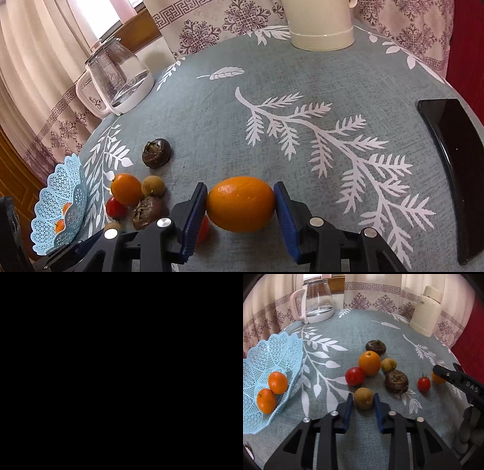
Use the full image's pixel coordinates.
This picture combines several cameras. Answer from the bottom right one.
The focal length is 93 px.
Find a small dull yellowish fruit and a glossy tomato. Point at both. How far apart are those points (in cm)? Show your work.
Small dull yellowish fruit: at (389, 365), depth ≈ 15.1 cm
Glossy tomato: at (354, 376), depth ≈ 12.7 cm
Offset across the image ≈ 5.8 cm
Depth offset = 15.1 - 12.7 = 2.4 cm
Distance = √(offset across the image² + depth offset²) = √(5.8² + 2.4²) = 6.3 cm
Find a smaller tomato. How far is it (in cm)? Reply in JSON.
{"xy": [424, 384], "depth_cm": 13.0}
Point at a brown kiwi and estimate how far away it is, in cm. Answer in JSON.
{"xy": [363, 398], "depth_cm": 10.9}
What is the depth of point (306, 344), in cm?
19.5
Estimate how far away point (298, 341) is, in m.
0.128
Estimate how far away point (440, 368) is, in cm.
12.1
